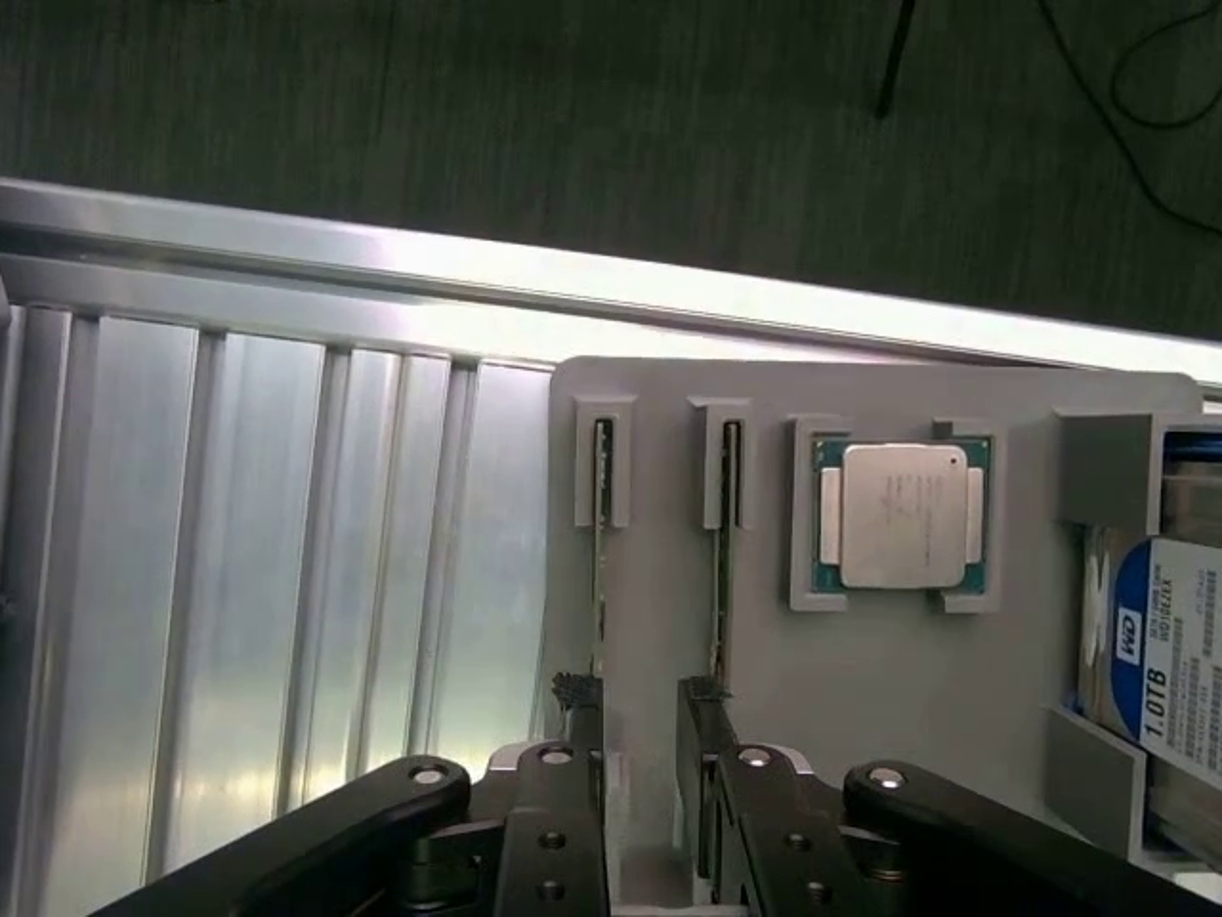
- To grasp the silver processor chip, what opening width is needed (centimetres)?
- 3.9 centimetres
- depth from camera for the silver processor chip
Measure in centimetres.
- 22.3 centimetres
